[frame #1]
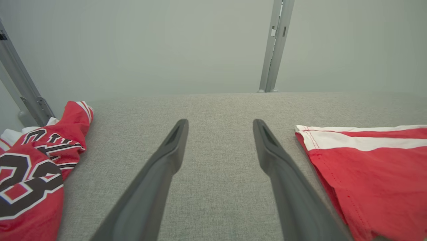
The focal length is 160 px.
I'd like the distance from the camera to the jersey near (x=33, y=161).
About 6.9 in
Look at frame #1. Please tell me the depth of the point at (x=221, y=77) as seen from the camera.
About 27.5 in
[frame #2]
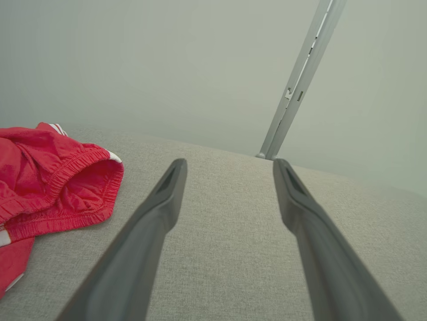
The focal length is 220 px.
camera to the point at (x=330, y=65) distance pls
About 26.7 in
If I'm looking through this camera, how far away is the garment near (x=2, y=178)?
About 8.0 in
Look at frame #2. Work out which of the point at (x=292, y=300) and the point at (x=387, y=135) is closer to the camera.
The point at (x=292, y=300)
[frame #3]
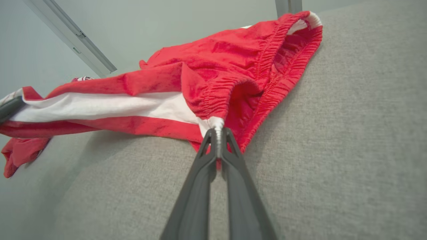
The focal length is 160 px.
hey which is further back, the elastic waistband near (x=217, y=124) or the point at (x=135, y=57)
The point at (x=135, y=57)
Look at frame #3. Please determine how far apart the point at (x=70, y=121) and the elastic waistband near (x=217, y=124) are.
About 7.6 in
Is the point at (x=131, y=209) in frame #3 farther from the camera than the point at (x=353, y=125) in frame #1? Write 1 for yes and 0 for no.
0
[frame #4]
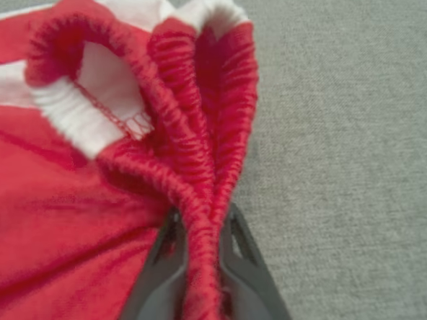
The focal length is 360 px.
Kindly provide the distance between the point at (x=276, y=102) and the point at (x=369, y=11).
About 3.5 in
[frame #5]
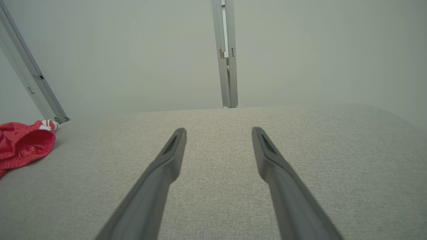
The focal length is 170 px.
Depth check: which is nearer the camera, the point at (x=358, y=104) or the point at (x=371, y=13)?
The point at (x=358, y=104)
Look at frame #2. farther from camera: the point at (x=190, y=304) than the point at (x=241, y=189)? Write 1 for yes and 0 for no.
0
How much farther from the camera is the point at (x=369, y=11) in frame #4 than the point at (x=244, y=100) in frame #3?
1.7 in
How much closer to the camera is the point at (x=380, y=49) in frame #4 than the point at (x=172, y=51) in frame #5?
21.7 in
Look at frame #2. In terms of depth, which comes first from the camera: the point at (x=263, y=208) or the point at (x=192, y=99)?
The point at (x=263, y=208)
